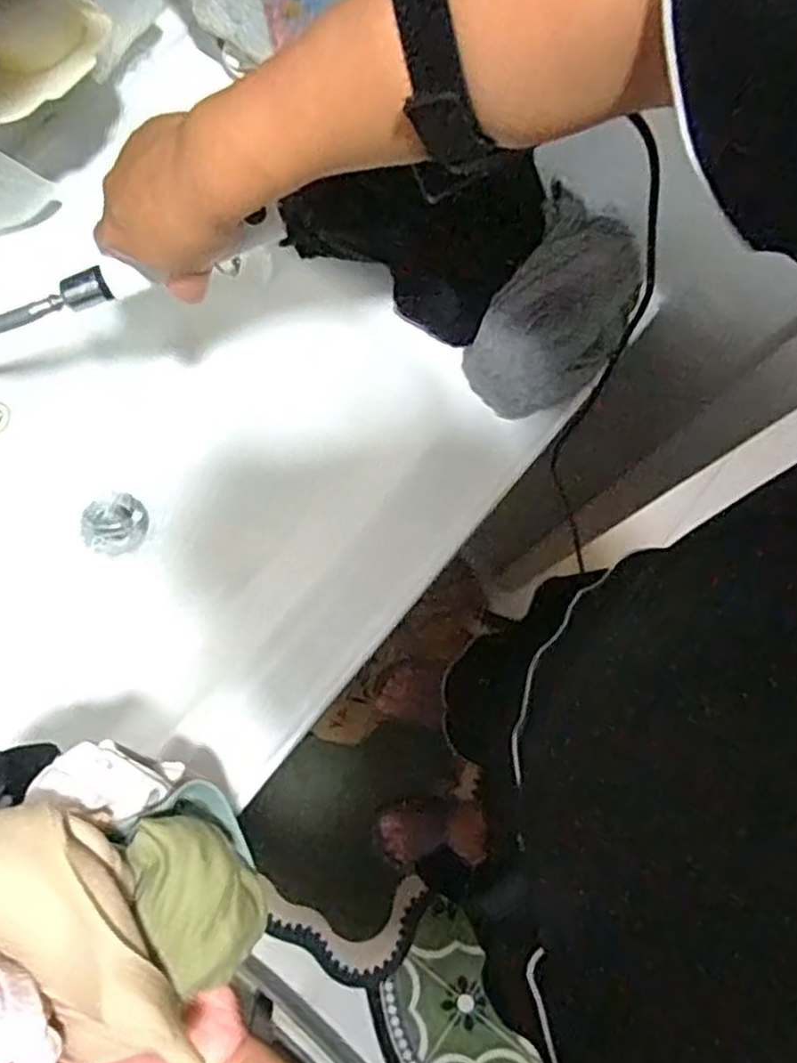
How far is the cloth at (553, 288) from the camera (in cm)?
51.4
